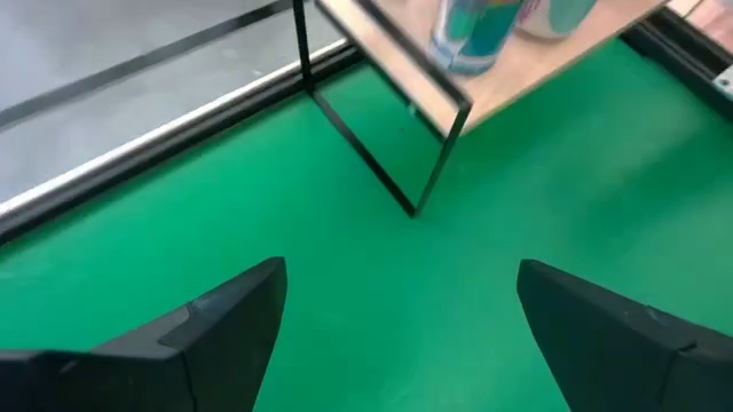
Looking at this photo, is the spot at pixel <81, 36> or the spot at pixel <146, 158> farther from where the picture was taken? The spot at pixel <81, 36>.
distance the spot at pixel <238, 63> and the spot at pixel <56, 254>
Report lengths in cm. 138 centimetres.
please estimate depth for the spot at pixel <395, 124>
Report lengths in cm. 42 centimetres.
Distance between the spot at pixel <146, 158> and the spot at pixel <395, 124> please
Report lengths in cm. 27 centimetres.
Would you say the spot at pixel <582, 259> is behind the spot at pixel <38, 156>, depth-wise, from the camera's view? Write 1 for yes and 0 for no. 0
